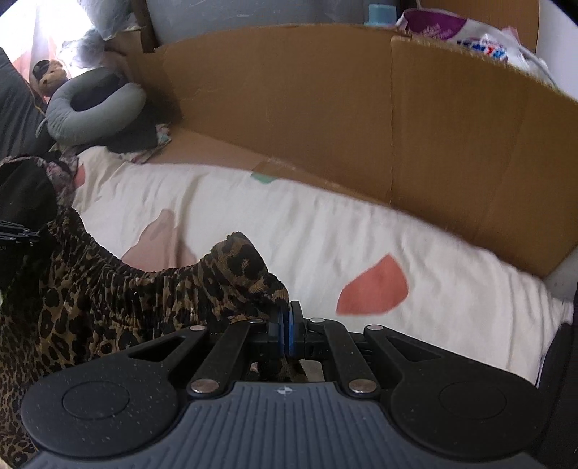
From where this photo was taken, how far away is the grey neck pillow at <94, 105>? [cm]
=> about 44.3 cm
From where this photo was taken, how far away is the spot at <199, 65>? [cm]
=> about 37.4 cm
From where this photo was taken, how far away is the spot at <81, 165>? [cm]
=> about 40.7 cm
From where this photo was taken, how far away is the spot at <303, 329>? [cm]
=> about 9.8 cm
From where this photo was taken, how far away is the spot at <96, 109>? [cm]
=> about 41.8 cm
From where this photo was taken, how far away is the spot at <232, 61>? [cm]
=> about 32.2 cm
